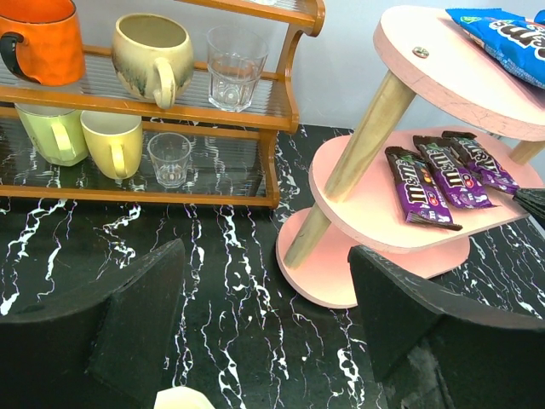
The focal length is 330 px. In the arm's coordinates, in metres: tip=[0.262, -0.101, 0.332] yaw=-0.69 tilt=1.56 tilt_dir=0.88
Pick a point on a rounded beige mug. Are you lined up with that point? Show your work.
Rounded beige mug: at (152, 48)
Spot straight below the gripper: (205, 392)
Gap right in the picture ~ -0.126 m
Gap up in the picture ~ 0.300 m
Picture right, in the arm's axes = (cos(yaw), sin(yaw)) = (cos(-0.69), sin(-0.69)) = (0.771, -0.637)
Picture up, in the arm's axes = (-sin(yaw), cos(yaw)) = (0.637, 0.771)
Move = gap right * picture right + gap up * picture up = -0.126 * (0.771, -0.637) + 0.300 * (0.637, 0.771) = (0.094, 0.312) m
Goal = tip + move = (0.262, -0.101) + (0.094, 0.312) = (0.356, 0.211) m
Distance to move = sqrt(0.094**2 + 0.312**2) = 0.326 m
Lined up (within 0.02 m)? 0.326 >= 0.02, so no
